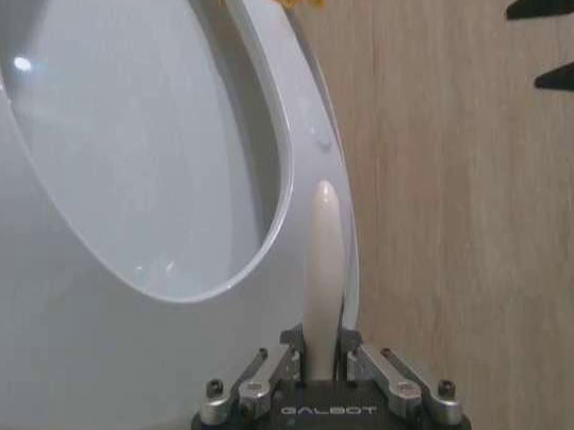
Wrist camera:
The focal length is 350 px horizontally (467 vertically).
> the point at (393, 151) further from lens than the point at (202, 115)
yes
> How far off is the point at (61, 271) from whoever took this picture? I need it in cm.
17.3 cm, roughly.
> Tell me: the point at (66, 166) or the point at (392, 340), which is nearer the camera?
The point at (66, 166) is nearer.
